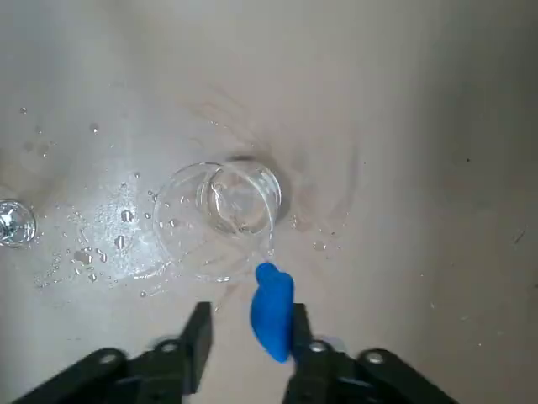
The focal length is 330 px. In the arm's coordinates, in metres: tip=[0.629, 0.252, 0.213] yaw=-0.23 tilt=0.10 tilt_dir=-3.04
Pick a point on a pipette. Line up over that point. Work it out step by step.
Pipette: at (271, 309)
Spot straight below the gripper: (252, 317)
Offset right in the image ≈ 0.011 m
Offset up in the image ≈ 0.012 m
Image right, in the arm's axes = (cos(yaw), sin(yaw)) = (cos(-0.23), sin(-0.23)) = (0.974, -0.228)
Image up, in the arm's axes = (-sin(yaw), cos(yaw)) = (0.228, 0.974)
Move = offset right × image right + offset up × image up = 0.011 × (0.974, -0.228) + 0.012 × (0.228, 0.974) = (0.013, 0.009) m
Goal = tip + move = (0.629, 0.252) + (0.013, 0.009) = (0.642, 0.261) m
Length of the move = √(0.013² + 0.009²) = 0.016 m
Lined up before moving (within 0.02 m)? 0.016 < 0.02, so yes
